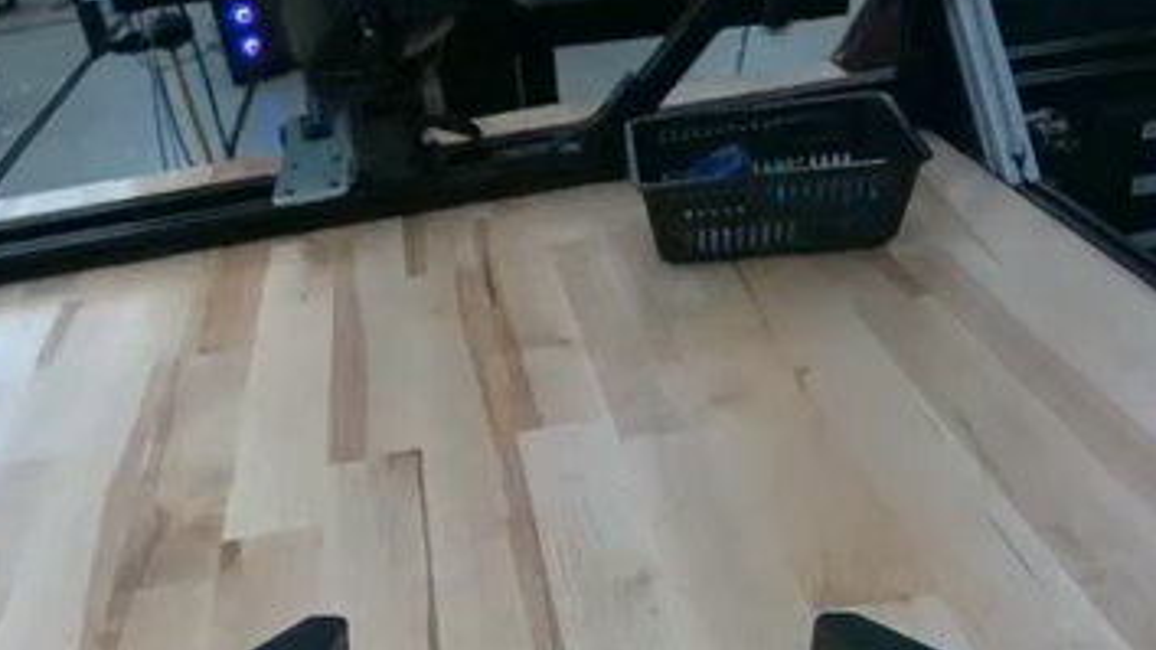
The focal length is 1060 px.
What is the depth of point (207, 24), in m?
1.13
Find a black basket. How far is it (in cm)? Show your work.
Position in the image: (782, 178)
Edge pixels: (642, 194), (918, 164)
Size in the image = √((918 − 642)² + (194 − 164)²) = 278 px
Physical size ≈ 14.3 cm
Distance = focal length × physical size ÷ size in the image = 1060 × 14.3 ÷ 278 = 54.5 cm
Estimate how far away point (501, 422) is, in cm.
48.8
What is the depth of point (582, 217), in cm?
66.3
